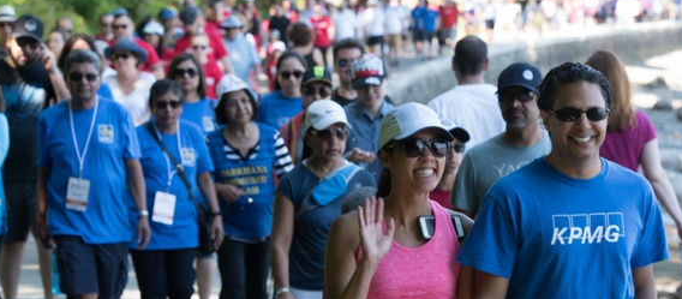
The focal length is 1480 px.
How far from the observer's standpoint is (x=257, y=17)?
29.5 meters

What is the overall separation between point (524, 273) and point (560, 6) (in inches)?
2194

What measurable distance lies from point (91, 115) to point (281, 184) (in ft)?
4.62

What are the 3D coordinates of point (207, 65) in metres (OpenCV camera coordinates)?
(-1.22, -0.77, 13.52)

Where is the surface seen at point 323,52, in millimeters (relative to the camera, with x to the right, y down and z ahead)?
(-333, -1858, 28258)

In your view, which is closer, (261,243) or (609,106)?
(609,106)

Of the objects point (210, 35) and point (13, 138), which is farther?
point (210, 35)

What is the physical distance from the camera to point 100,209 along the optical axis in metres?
7.59

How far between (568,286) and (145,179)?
13.3ft

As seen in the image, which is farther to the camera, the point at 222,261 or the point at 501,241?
the point at 222,261

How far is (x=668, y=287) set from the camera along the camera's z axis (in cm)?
1388

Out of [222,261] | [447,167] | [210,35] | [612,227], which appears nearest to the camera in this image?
[612,227]

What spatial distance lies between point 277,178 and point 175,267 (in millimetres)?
784

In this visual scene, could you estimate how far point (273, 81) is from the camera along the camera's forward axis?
11354 millimetres

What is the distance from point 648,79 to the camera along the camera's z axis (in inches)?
1896

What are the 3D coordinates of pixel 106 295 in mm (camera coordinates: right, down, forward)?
(-1222, 763, 7722)

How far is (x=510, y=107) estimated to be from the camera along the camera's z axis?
20.6 feet

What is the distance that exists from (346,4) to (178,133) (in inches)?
952

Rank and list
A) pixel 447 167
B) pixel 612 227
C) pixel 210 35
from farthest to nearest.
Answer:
pixel 210 35 → pixel 447 167 → pixel 612 227

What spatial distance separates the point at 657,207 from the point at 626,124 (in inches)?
110

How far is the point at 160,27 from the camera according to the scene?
14589 mm

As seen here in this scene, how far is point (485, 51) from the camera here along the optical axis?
7.77m

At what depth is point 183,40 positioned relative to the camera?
47.6 ft
